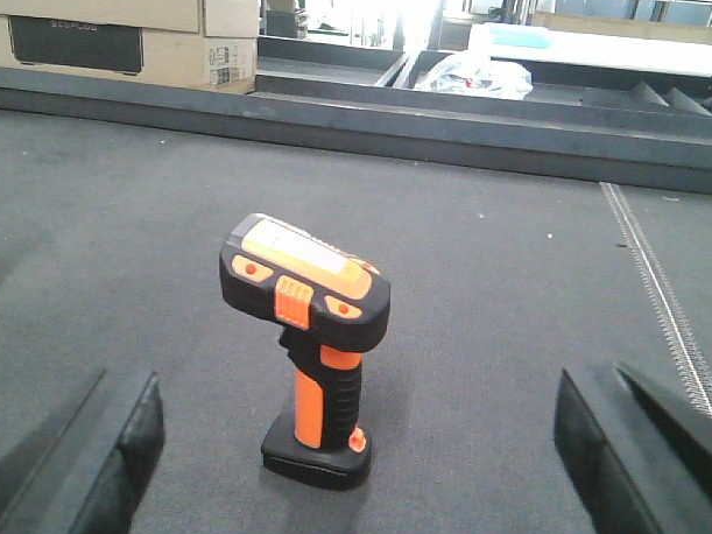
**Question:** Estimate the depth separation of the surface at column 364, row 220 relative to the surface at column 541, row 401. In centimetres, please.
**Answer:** ~26.7 centimeters

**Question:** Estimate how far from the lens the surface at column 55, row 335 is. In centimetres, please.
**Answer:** ~54.3 centimeters

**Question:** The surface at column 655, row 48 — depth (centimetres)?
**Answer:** ~211.3 centimeters

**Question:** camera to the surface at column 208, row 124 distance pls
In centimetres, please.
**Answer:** ~99.5 centimeters

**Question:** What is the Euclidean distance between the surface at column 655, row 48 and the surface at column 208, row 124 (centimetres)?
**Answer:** ~184.0 centimeters

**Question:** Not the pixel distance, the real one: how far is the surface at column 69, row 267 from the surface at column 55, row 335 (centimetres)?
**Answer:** ~12.2 centimeters

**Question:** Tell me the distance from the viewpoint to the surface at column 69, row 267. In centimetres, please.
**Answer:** ~64.1 centimeters

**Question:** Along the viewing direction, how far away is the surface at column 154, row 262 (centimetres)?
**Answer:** ~65.6 centimeters

